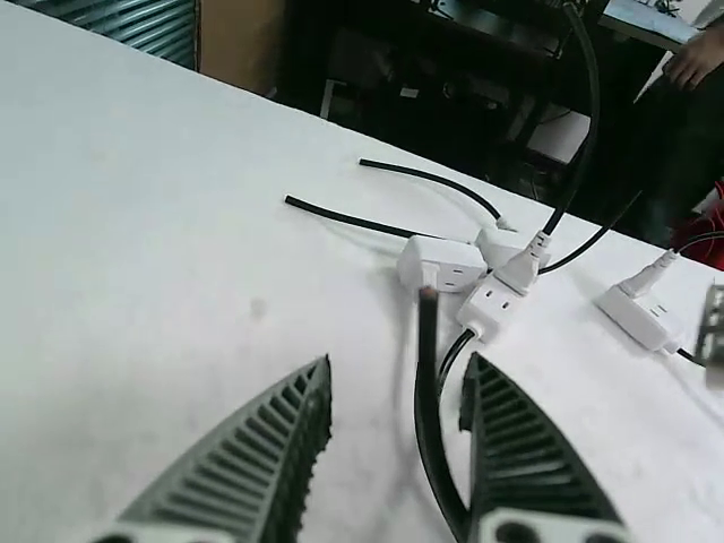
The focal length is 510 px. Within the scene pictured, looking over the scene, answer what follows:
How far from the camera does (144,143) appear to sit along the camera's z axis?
1.299ft

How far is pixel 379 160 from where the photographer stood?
0.453 metres

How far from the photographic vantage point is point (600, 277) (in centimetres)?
39.6

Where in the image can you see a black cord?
(425, 384)

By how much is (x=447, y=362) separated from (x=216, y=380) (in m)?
0.126

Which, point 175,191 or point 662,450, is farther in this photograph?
point 175,191

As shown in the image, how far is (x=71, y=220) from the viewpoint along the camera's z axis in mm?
321

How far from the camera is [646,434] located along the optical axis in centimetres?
29.5

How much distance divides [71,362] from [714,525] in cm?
33.8

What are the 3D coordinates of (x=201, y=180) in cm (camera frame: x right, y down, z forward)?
(-11.8, -7.0, 37.6)

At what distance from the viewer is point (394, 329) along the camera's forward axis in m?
0.311

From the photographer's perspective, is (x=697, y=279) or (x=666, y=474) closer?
(x=666, y=474)

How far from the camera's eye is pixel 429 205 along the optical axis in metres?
0.414

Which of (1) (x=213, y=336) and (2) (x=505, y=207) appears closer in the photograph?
(1) (x=213, y=336)

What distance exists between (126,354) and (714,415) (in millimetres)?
347

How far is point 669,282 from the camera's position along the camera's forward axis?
412mm

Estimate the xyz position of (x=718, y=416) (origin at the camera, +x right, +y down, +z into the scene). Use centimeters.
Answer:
(22.2, 8.8, 31.9)

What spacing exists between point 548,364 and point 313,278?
0.157 m
